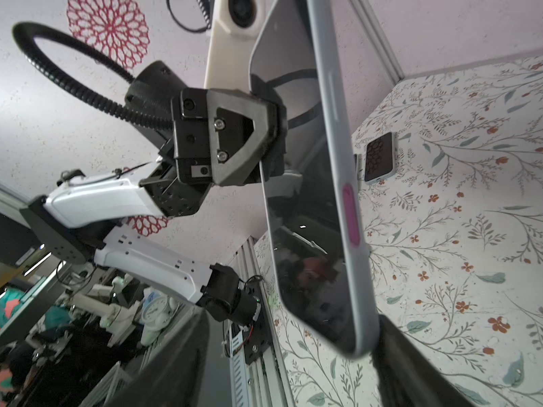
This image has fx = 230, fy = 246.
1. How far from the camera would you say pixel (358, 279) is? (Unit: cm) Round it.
Roughly 8 cm.
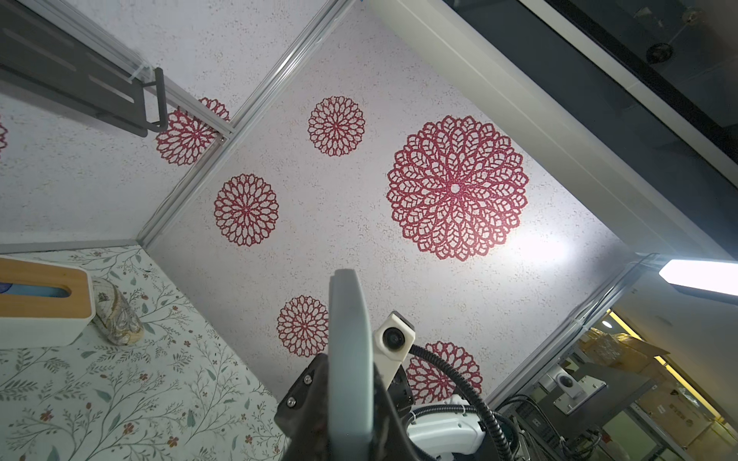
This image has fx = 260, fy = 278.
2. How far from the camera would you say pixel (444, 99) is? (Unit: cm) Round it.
Roughly 74 cm.
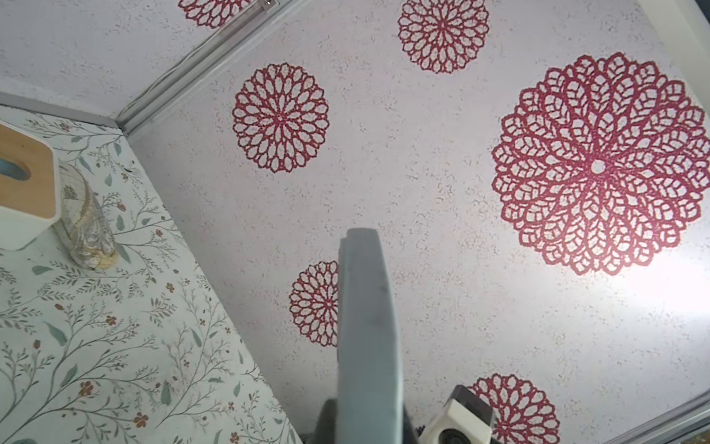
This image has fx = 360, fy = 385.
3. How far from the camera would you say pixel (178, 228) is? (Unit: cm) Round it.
Roughly 79 cm.
